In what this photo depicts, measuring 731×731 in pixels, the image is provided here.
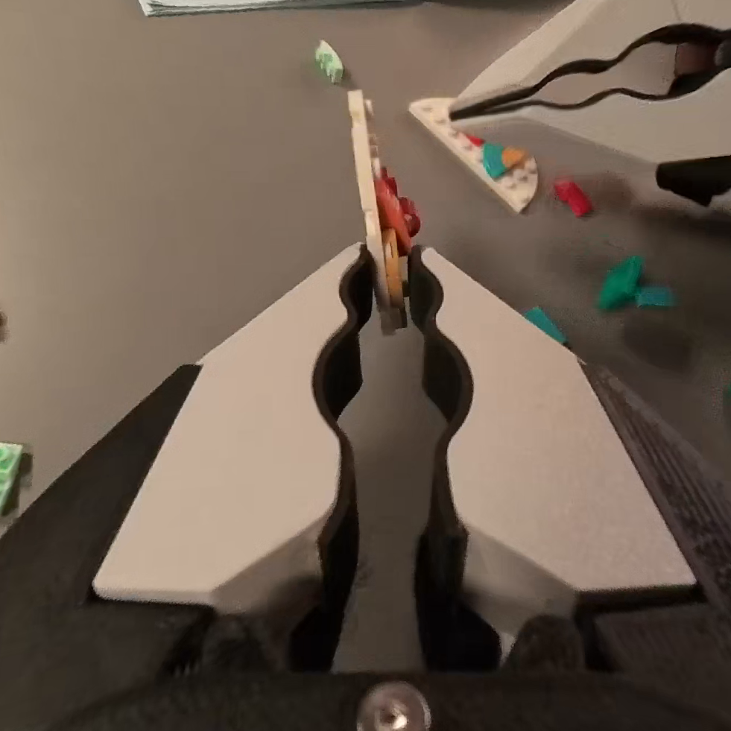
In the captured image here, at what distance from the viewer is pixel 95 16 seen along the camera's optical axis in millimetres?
224

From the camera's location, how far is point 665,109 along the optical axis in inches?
6.51

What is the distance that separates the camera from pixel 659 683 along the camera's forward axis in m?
0.058

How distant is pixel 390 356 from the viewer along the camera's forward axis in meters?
0.192

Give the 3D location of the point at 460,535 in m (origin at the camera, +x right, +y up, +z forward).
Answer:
(0.011, -0.019, 0.072)

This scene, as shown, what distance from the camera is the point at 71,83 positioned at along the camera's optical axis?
20.9 centimetres

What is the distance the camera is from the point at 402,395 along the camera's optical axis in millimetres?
188

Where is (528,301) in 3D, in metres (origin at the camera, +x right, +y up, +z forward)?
(0.060, 0.025, 0.214)

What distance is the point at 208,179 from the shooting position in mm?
205

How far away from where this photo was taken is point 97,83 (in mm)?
211

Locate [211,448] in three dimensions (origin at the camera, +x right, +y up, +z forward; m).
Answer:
(-0.020, -0.011, 0.083)

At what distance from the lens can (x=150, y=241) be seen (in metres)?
0.191
